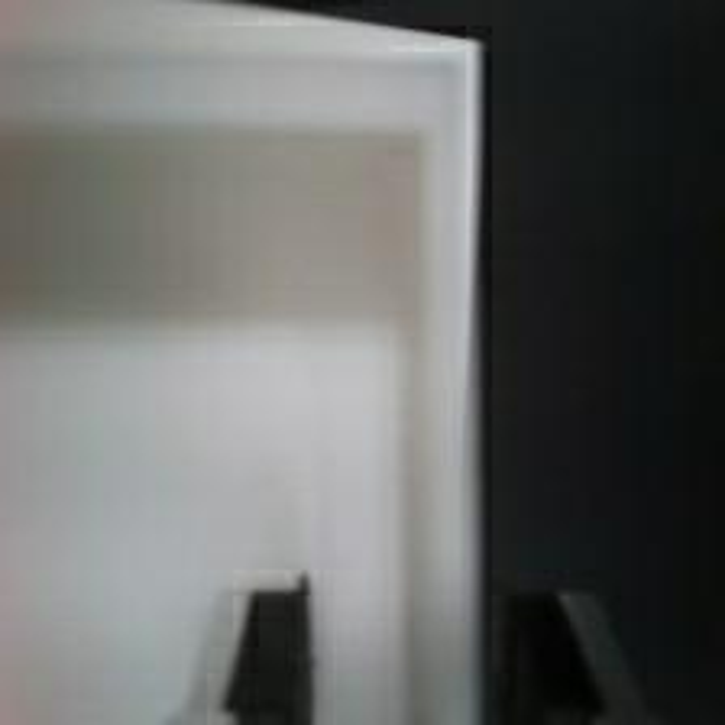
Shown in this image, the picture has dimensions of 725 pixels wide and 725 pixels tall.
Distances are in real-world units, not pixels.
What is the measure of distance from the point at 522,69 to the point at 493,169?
0.021 m

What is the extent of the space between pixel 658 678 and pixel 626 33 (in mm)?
137

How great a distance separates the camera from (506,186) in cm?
17.8

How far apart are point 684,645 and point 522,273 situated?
10.7cm

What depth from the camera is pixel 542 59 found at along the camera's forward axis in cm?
17.6

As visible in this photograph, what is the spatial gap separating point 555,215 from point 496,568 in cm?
7.5

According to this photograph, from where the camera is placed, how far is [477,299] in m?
0.179

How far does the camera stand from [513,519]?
188 mm

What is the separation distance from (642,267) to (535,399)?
0.047 metres

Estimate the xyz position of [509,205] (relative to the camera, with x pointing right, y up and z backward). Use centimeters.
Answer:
(5.0, 3.0, -17.9)

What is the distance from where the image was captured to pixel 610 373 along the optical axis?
18.7 cm

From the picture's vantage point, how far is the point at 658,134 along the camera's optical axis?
0.182 meters

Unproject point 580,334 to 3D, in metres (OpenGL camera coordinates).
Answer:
(0.077, 0.004, -0.185)

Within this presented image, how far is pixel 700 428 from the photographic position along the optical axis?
193mm

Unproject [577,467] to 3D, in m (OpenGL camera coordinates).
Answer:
(0.077, -0.023, -0.189)

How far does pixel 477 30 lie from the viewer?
6.78 inches

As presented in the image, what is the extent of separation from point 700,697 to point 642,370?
8.0cm

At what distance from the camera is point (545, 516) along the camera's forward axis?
18.9cm
